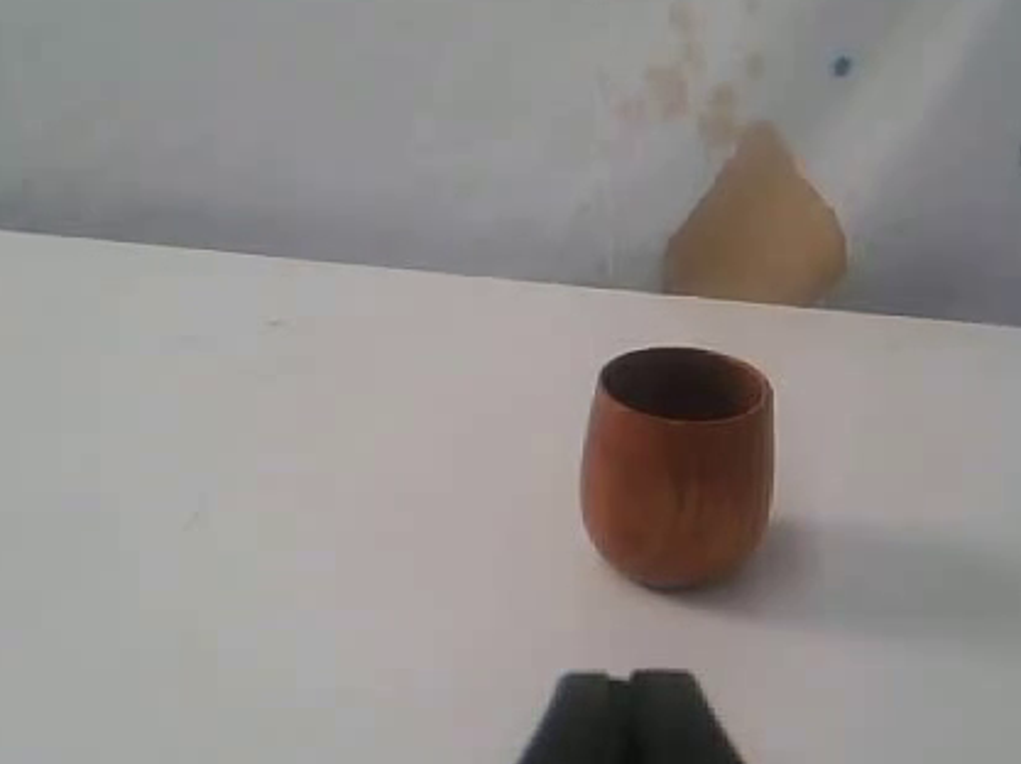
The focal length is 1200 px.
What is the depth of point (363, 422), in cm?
56.9
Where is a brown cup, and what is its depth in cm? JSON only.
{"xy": [676, 449], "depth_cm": 42.1}
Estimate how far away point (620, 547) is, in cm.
44.6
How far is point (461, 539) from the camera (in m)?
0.484
